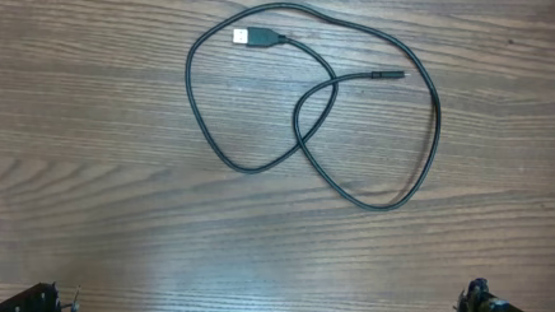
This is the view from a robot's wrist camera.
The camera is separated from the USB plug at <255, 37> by 14.7 inches.
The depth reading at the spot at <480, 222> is 16.3 inches.
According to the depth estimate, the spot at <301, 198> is 15.7 inches from the camera.
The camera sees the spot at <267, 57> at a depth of 15.2 inches.
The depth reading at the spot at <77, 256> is 15.3 inches.
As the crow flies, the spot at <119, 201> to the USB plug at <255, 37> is 7.8 inches.
